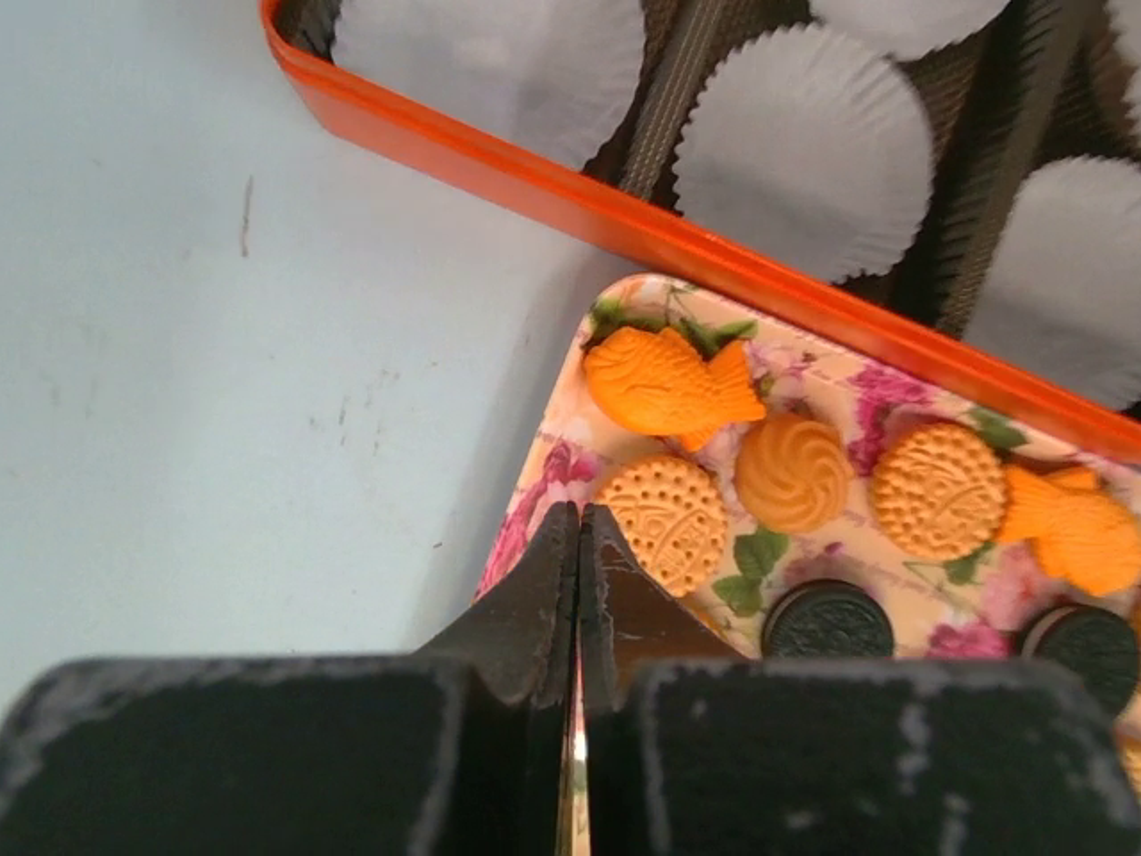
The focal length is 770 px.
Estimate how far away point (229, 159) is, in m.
0.243
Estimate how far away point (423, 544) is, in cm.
25.9
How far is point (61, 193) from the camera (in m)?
0.238
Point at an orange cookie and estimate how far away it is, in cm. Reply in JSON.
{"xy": [792, 477], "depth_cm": 25.4}
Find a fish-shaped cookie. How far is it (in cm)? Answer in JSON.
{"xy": [665, 393], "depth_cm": 24.6}
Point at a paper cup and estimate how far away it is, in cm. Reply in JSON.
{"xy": [803, 170], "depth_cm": 24.7}
